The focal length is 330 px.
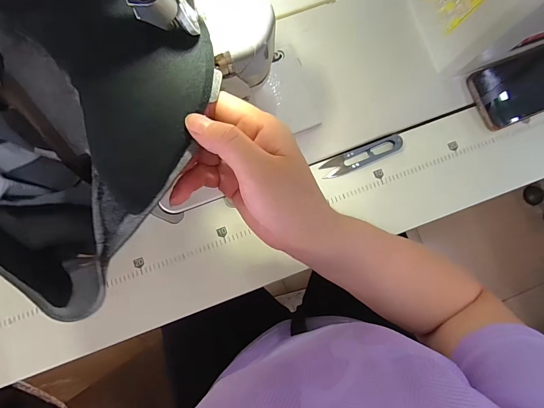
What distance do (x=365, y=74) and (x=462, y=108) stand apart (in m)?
0.13

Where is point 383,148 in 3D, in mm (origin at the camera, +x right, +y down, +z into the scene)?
(135, -67, 394)

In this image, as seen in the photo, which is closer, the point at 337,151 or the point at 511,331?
the point at 511,331

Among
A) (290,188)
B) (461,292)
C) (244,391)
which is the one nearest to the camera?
(290,188)

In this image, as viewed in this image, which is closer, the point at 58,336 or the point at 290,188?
the point at 290,188

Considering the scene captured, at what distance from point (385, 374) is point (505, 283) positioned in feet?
3.87

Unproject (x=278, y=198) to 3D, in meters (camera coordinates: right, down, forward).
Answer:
(0.004, -0.003, 0.199)

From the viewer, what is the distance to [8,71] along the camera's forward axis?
21.6 cm

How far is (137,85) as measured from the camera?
0.665ft

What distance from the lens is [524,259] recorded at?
1148mm

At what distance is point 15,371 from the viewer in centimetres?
35.4

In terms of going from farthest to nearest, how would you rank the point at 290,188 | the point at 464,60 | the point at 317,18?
the point at 317,18 > the point at 464,60 > the point at 290,188

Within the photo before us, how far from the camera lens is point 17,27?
0.655 feet

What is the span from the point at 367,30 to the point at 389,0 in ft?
0.15

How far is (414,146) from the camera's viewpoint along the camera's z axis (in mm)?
396

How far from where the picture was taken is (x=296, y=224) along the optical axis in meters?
0.20

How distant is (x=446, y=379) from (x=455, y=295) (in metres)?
0.11

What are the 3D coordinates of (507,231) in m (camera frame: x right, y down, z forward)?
(0.861, 0.099, 1.172)

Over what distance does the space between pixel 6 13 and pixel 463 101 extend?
44.1 cm

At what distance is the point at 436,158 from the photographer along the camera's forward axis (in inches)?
15.55

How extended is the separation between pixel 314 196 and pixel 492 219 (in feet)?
4.09

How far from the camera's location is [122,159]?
198mm

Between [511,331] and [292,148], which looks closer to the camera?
[292,148]
